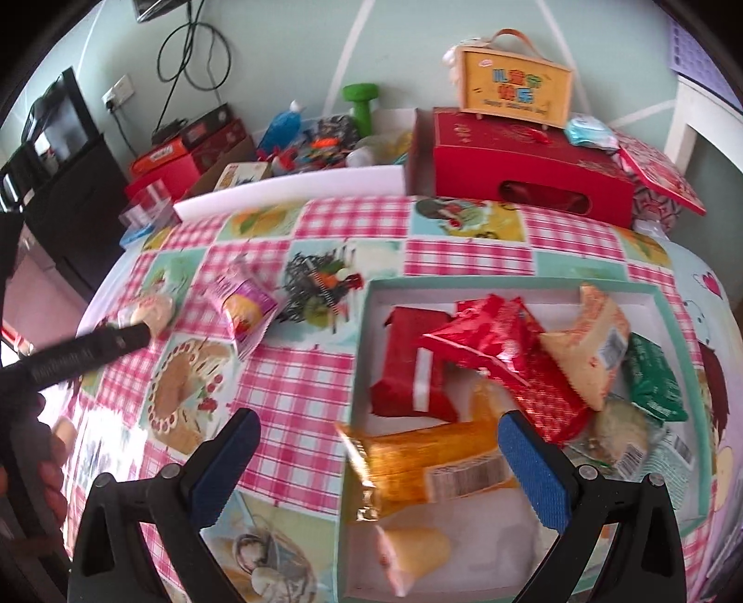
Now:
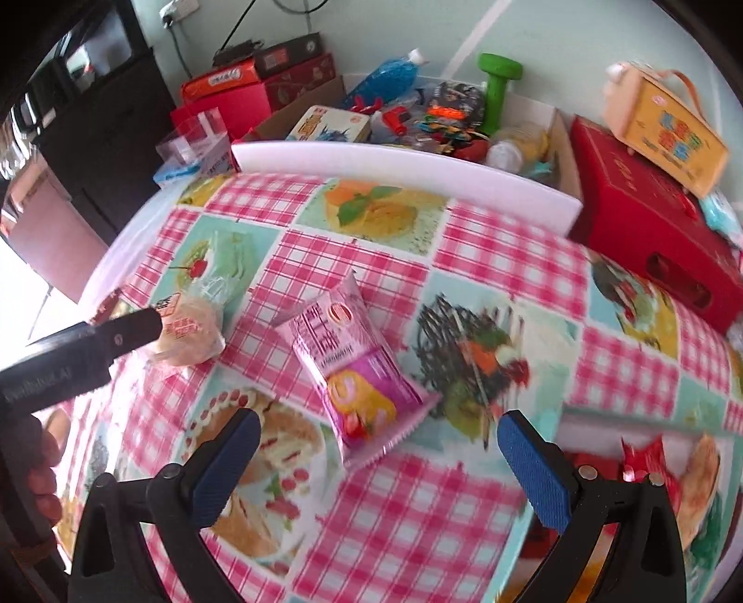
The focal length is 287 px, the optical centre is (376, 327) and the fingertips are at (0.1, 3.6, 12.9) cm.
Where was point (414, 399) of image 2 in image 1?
[269, 300]
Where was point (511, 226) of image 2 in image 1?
[351, 200]
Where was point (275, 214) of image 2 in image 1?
[204, 240]
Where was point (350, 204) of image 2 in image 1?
[247, 220]
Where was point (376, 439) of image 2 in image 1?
[254, 332]
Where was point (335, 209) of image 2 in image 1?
[238, 226]
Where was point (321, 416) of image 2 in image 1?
[230, 340]
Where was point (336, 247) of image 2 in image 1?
[239, 247]
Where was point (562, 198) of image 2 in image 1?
[387, 169]
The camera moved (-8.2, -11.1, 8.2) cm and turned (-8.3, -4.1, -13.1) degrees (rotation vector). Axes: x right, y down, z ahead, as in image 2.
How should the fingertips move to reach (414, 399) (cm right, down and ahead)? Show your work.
In image 1: (269, 300)
Lens distortion: small
Corrected for the turn = (269, 300) rotated by (8.3, 4.1, 13.1) degrees = (302, 237)
Shift in y = 237 - 399 = -162 px
Pixels from centre = 237 - 327 = -90 px
Depth = (focal length * move down - pixels from centre * move ahead) / shift = (287 * (-11.1) - (-90) * 8.2) / (-162) = (-3185.7 - (-738)) / (-162) = -2447.7 / (-162) = 15.1 cm
Right of the camera: about 2.1 cm
Down from the camera: about 3.9 cm
Offset = (right, down, depth) - fingertips = (2.1, 3.9, 15.1) - (0.1, 3.6, 12.9) = (2.0, 0.3, 2.2) cm
Between the fingers? no
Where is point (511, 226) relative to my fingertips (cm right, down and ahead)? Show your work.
In image 1: (351, 200)
Lens distortion: too large to triangulate
Depth by eye: about 20.8 cm
Right of the camera: about 11.2 cm
Down from the camera: about -8.4 cm
Offset = (right, down, depth) - fingertips = (11.2, -8.4, 20.8) - (0.1, 3.6, 12.9) = (11.1, -12.0, 7.9) cm
Between the fingers? no
